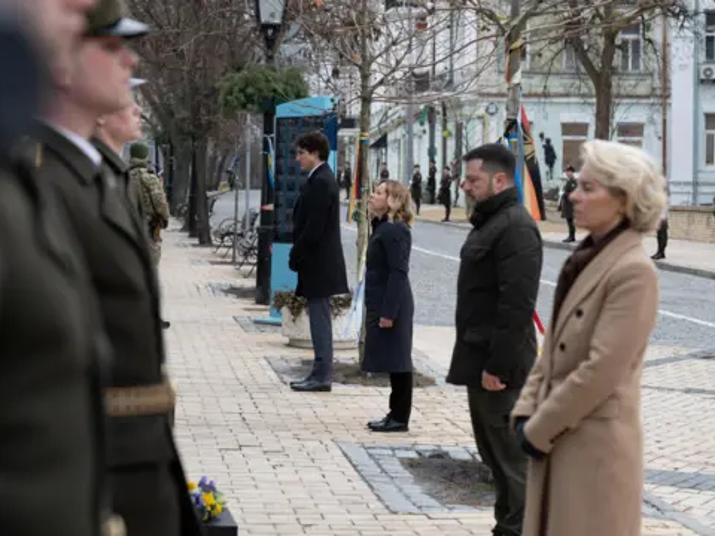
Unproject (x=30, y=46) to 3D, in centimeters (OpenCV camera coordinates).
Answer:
(-27, -19, 127)

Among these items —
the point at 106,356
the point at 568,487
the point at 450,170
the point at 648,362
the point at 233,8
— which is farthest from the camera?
the point at 450,170

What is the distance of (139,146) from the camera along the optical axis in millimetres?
17901

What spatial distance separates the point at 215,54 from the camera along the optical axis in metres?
30.2

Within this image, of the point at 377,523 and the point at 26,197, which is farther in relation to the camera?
the point at 377,523

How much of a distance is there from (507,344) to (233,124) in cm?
3155

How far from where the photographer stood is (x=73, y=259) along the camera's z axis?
1.62 meters

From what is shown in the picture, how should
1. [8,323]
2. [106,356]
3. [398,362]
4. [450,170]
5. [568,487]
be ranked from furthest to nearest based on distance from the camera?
1. [450,170]
2. [398,362]
3. [568,487]
4. [106,356]
5. [8,323]

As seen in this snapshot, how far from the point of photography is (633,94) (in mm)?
64142

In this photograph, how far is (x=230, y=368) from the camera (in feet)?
44.9

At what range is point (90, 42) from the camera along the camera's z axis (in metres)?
2.88

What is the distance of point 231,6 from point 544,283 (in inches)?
294

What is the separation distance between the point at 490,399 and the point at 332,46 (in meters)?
9.77

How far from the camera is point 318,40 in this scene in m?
17.3

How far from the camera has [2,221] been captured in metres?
1.41

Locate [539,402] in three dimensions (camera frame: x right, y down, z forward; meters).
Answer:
(0.59, 0.44, 4.92)

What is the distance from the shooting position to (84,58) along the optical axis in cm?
289

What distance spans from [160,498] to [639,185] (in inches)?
95.1

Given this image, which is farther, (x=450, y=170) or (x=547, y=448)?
(x=450, y=170)

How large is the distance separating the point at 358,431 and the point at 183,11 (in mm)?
19577

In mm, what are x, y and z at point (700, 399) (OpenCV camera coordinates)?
(2928, 1124, 12871)

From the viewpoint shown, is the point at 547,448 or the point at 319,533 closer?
the point at 547,448

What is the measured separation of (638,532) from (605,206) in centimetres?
104
